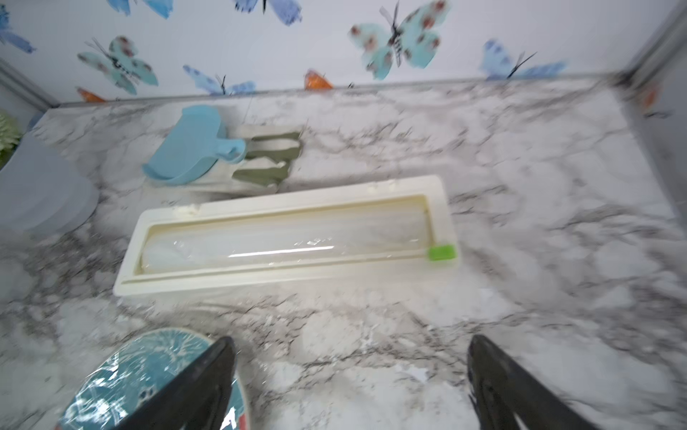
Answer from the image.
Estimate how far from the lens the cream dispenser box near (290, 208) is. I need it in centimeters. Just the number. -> 25.4
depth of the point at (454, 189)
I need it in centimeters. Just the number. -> 32.5
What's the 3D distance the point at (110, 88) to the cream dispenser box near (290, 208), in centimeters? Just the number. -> 59.9
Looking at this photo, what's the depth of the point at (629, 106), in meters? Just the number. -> 0.345
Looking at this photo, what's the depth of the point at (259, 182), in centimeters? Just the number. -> 36.1
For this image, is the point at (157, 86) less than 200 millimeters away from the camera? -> No
